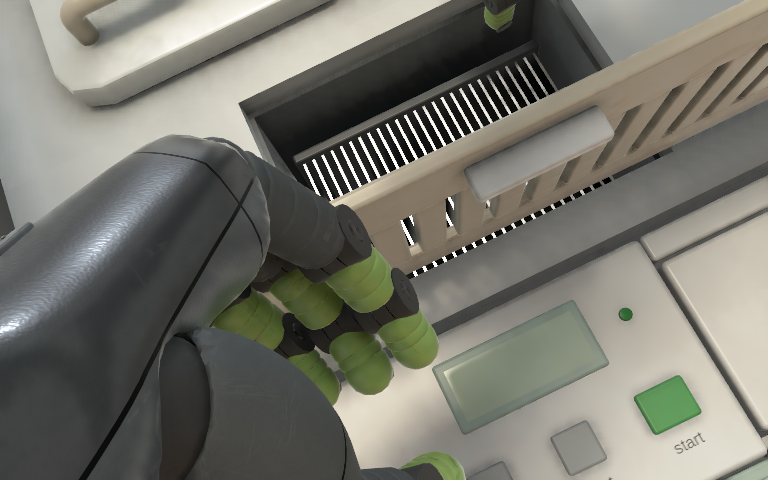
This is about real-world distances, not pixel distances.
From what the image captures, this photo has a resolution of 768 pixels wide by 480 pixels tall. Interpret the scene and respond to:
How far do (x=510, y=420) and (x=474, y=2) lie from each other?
0.30 meters

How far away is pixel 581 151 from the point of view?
0.28m

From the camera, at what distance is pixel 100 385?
0.08 m

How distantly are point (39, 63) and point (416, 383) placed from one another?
0.37 m

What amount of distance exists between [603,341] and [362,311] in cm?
26.4

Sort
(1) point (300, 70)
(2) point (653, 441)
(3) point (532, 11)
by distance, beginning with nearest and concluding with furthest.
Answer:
(2) point (653, 441), (1) point (300, 70), (3) point (532, 11)

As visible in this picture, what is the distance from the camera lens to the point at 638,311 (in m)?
0.41

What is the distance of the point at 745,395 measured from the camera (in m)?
0.39

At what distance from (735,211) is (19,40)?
0.53 meters

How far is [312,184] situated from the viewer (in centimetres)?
53.8

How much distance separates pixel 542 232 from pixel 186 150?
340mm

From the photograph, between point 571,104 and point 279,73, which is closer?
point 571,104

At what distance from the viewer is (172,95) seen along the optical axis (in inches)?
19.94

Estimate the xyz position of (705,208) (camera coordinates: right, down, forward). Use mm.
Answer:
(196, -19, 427)

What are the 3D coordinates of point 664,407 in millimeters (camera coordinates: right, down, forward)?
(158, 94, 394)

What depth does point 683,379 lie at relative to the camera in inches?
15.78

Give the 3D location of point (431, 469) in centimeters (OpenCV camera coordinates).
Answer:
(1.1, 5.2, 16.0)

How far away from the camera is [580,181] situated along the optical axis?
0.41 meters

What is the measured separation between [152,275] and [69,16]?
438 mm

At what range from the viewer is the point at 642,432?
39.6 centimetres

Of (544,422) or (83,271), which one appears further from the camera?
(544,422)

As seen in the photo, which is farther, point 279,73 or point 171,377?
point 279,73

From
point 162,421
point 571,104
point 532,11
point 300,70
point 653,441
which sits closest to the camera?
point 162,421
